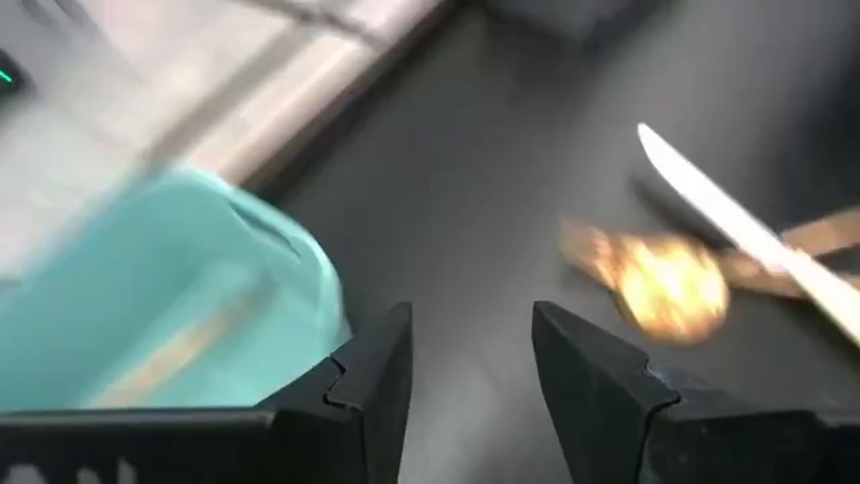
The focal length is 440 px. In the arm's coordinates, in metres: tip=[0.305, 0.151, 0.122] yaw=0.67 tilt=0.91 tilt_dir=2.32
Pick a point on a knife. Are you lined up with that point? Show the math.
Knife: at (835, 295)
Where the gripper would land if lowered vertically: (484, 418)
Offset right in the image ≈ 0.174 m
Offset up in the image ≈ 0.049 m
Image right, in the arm's axes = (cos(yaw), sin(yaw)) = (cos(0.67), sin(0.67)) = (0.784, 0.621)
Image up, in the arm's axes = (-sin(yaw), cos(yaw)) = (-0.621, 0.784)
Move = offset right × image right + offset up × image up = 0.174 × (0.784, 0.621) + 0.049 × (-0.621, 0.784) = (0.106, 0.146) m
Target = tip + move = (0.305, 0.151) + (0.106, 0.146) = (0.411, 0.297) m
Length of the move = √(0.106² + 0.146²) = 0.180 m
Lined up (within 0.02 m)? 0.180 ≥ 0.02, so no
